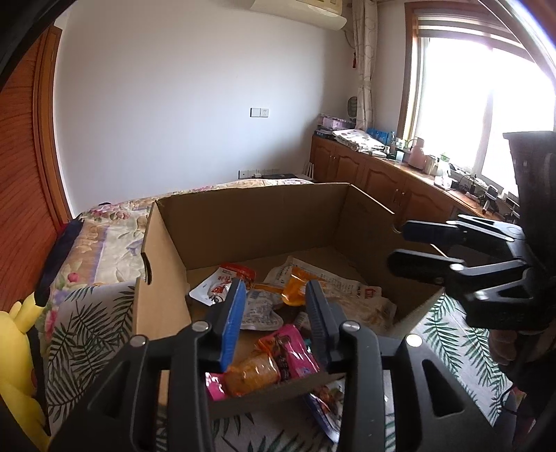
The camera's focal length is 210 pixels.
what depth is the blue-and-white pack at (323, 407) at
Answer in cm. Digits only.
15.0
Which is closest to the camera between the open cardboard box at (250, 223) and the orange-and-white pouch at (299, 282)?
orange-and-white pouch
If you stretched a string from the open cardboard box at (250, 223) straight to the blue-and-white pack at (323, 407), how long would it be, in cm? Digits only.
25.6
Depth estimate for pixel (150, 181), please. Answer in cm. Digits only.
166.9
